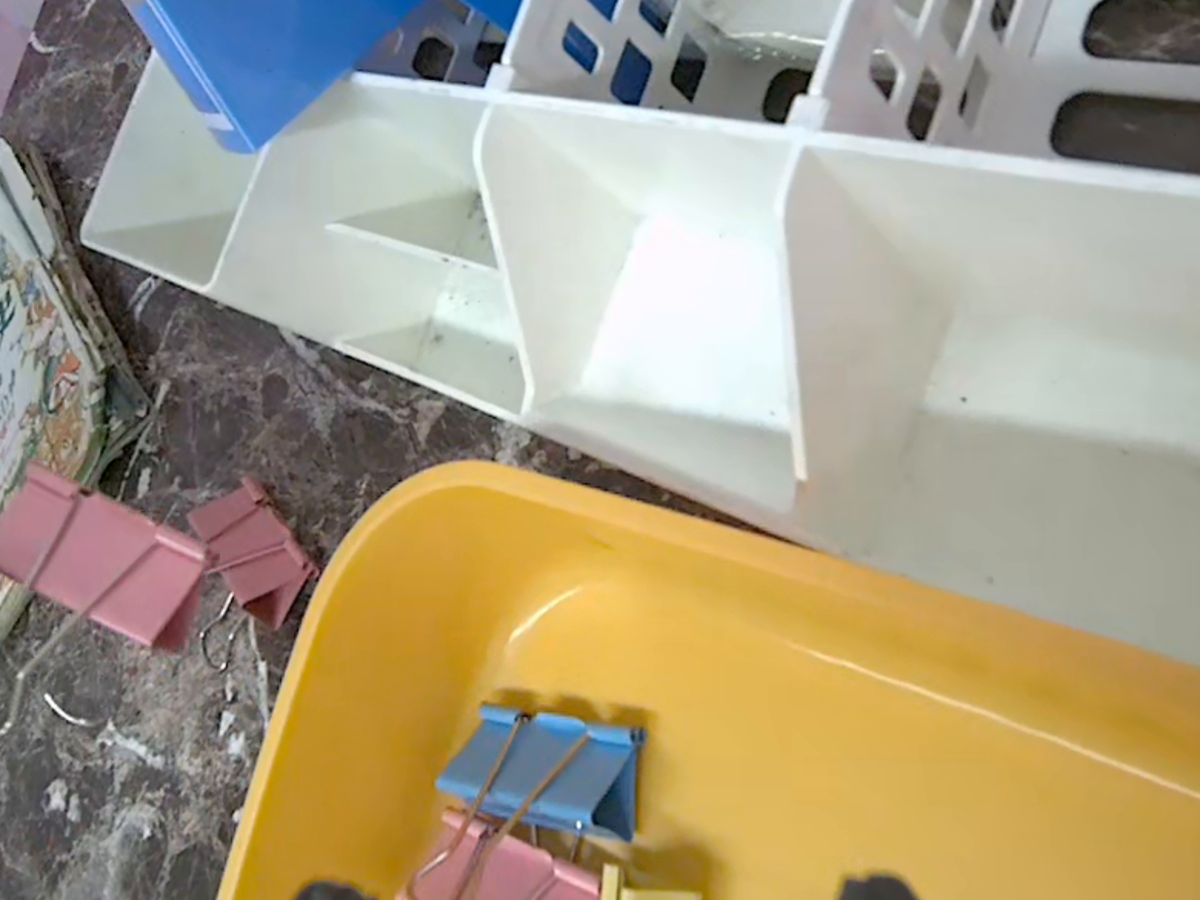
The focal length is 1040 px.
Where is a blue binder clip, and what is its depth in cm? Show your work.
Pixel: (550, 770)
Edges: (457, 755), (635, 785)
Span in pixels = sqrt((635 - 457)**2 + (785 - 755)**2) = 181 px
True span ~ 4.9 cm
Depth = focal length * true span / span in pixels = 1040 * 4.9 / 181 = 28.2 cm
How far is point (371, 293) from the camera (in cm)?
31.8
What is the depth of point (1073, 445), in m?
0.23
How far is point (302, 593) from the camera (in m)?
0.35
